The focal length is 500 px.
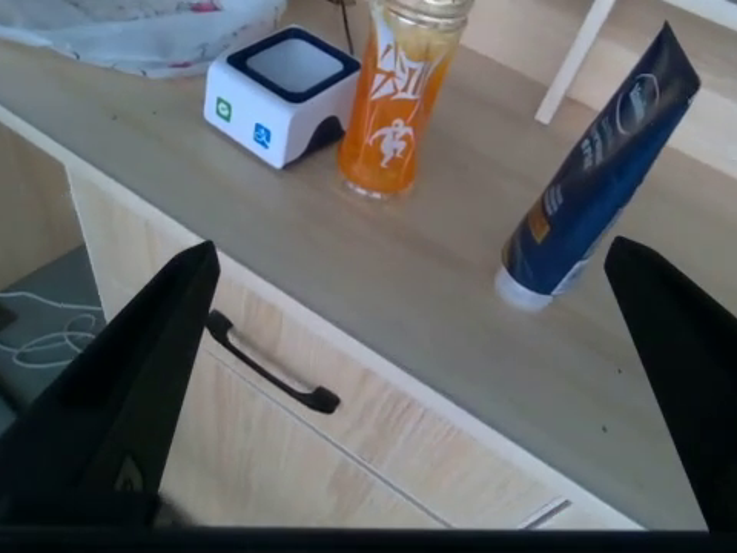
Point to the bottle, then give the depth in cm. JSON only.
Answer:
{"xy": [404, 92], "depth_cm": 35.3}

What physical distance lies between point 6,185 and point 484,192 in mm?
1222

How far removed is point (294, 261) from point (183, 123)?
183 millimetres

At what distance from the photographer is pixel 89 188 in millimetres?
419

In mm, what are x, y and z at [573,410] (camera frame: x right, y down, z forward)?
(140, 92, 340)

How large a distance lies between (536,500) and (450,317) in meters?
0.140

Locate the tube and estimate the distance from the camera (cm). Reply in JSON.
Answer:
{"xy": [599, 177], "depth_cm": 28.9}

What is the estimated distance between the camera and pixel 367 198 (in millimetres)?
437

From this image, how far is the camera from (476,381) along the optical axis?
339mm

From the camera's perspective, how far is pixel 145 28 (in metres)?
0.475

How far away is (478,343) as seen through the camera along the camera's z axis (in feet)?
1.181

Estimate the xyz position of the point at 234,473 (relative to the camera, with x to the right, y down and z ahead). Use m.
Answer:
(-0.191, 0.281, 0.718)

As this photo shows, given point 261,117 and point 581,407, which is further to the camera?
point 261,117

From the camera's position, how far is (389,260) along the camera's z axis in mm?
395

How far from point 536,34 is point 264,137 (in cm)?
41.9

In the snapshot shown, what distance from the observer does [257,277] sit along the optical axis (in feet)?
1.179

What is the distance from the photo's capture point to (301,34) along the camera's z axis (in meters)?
0.466

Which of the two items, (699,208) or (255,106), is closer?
(255,106)

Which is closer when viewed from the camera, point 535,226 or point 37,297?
point 535,226
